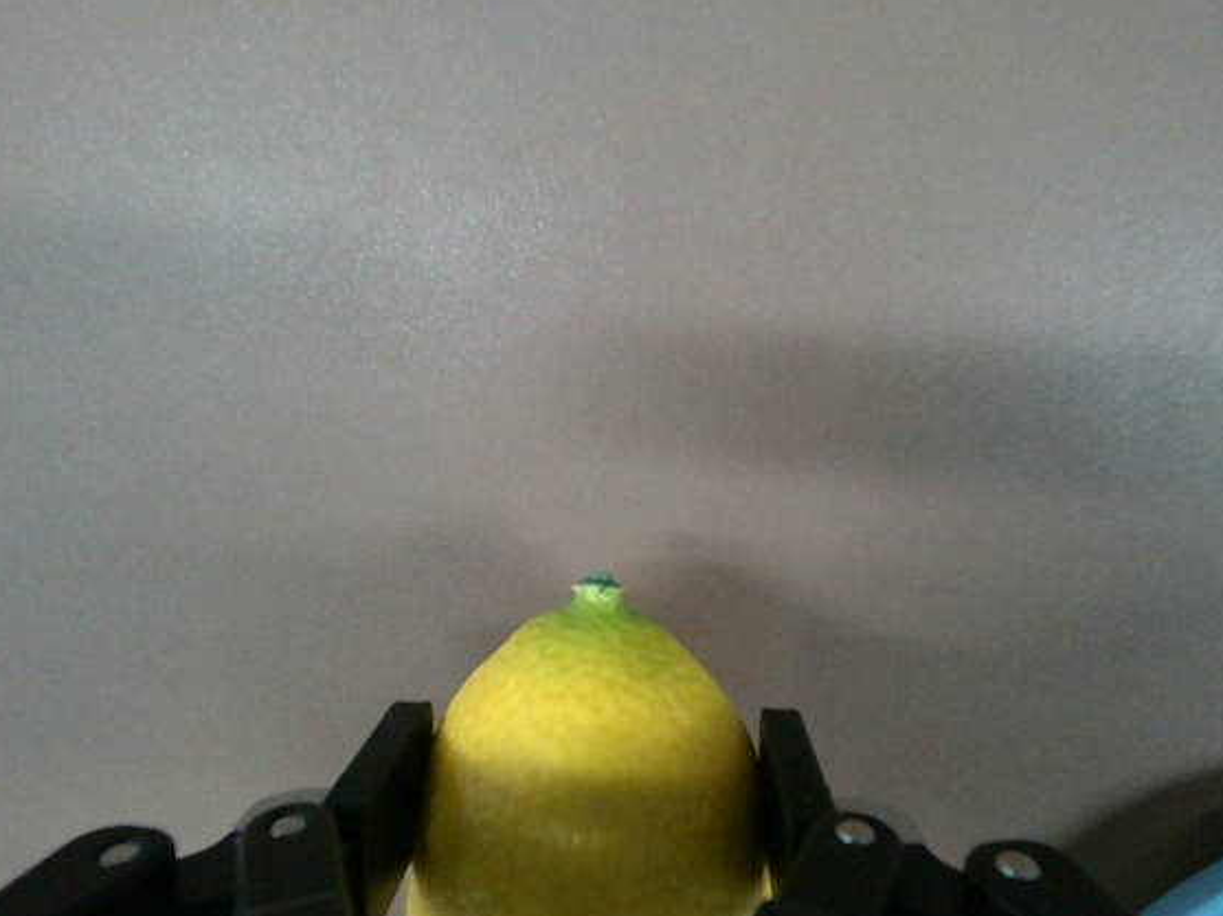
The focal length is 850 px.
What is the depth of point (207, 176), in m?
0.20
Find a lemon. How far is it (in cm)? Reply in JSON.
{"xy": [589, 840], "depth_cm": 12.2}
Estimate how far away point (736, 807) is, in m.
0.14
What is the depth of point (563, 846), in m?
0.12
